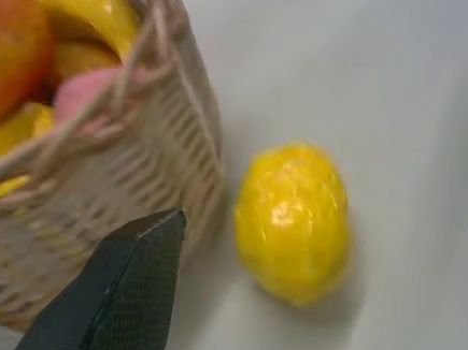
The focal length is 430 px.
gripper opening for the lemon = 5.0 cm
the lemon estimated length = 7.3 cm
